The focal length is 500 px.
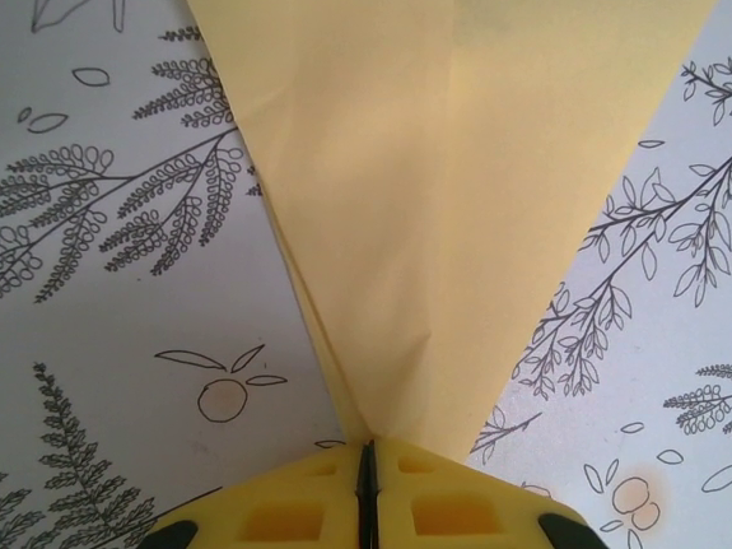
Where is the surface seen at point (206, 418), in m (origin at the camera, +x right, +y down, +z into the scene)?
(-0.028, 0.026, 0.087)

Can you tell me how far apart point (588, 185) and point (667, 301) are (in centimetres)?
3.1

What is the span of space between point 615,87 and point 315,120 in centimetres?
6.0

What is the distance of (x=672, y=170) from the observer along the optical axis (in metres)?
0.102

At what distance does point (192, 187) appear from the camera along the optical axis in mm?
84

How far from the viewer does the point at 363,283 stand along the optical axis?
9.0cm

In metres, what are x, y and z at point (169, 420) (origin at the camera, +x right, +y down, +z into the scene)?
(-0.034, 0.026, 0.086)

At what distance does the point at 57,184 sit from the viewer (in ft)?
0.262

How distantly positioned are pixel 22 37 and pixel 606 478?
0.135 m

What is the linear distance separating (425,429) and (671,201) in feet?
0.225

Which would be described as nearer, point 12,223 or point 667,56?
point 12,223

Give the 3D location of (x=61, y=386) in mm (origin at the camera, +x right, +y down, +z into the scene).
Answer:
(-51, 19, 82)

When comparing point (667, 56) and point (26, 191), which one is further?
point (667, 56)

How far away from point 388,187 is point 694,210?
0.066 m

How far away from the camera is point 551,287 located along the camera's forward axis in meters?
0.098

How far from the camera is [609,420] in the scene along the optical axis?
10.3 centimetres

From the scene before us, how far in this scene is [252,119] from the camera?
0.278 feet

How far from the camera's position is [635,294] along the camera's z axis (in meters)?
0.102

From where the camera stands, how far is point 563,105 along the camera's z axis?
3.79 inches

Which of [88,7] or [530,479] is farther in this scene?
[530,479]

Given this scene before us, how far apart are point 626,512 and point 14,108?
13.9 centimetres
